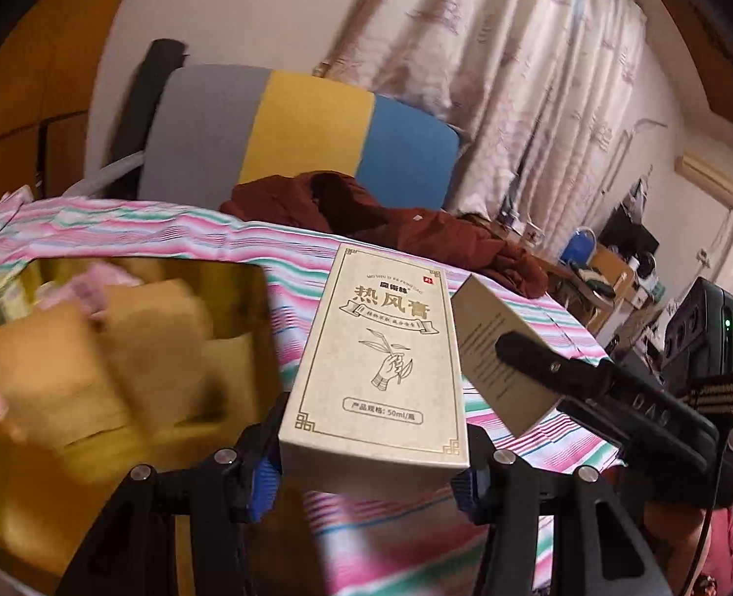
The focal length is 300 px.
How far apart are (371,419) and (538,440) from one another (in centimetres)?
30.2

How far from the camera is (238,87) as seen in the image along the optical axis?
29.64 inches

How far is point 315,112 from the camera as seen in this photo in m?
0.855

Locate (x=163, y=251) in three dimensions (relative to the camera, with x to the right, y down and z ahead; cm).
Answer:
(-25.3, -6.2, 31.4)

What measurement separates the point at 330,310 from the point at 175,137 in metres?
1.044

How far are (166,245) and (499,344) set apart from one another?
1.268ft

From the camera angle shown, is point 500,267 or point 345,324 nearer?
point 345,324

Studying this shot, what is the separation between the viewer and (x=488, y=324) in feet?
0.563

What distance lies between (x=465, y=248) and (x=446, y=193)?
55.8cm

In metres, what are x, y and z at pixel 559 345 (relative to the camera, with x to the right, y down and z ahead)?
(0.391, 0.089, 0.516)

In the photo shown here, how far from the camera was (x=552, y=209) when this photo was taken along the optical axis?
1.355 meters

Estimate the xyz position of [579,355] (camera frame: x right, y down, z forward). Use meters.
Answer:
(0.456, 0.114, 0.517)

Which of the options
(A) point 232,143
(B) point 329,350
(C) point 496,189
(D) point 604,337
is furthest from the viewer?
(D) point 604,337

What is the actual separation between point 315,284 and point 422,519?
29.1cm

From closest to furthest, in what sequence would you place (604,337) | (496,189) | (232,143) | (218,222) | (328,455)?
1. (328,455)
2. (218,222)
3. (232,143)
4. (496,189)
5. (604,337)

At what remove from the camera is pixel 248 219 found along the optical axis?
68.8 cm

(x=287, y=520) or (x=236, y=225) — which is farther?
(x=236, y=225)

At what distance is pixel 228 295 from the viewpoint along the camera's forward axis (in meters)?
0.262

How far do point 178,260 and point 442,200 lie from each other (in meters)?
1.049

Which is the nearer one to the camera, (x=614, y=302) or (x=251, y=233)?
(x=251, y=233)

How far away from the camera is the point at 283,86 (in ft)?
2.614

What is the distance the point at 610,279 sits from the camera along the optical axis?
1668 millimetres

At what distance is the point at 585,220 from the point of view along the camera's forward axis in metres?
1.617
